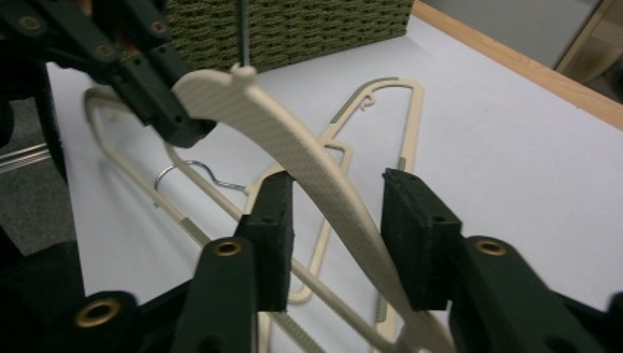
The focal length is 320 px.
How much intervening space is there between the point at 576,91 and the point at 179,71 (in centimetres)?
49.2

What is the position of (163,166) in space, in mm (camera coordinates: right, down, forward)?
(-128, -8, 278)

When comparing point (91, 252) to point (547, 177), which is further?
point (547, 177)

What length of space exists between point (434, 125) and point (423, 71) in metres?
0.104

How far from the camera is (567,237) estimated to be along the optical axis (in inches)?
9.63

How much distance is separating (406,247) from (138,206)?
0.755 ft

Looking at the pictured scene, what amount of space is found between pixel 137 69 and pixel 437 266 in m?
0.129

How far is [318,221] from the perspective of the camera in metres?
0.248

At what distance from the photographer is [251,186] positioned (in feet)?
0.873

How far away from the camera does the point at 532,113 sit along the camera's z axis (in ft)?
1.135

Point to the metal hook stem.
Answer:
[243,34]

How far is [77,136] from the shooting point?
0.300 meters

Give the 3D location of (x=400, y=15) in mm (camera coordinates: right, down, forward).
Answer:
(120, -216, 427)

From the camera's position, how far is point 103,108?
0.325 meters

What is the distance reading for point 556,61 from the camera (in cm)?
121.9

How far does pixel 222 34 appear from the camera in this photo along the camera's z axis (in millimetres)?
323

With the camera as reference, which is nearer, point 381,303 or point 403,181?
point 403,181

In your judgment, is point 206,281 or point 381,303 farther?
point 381,303
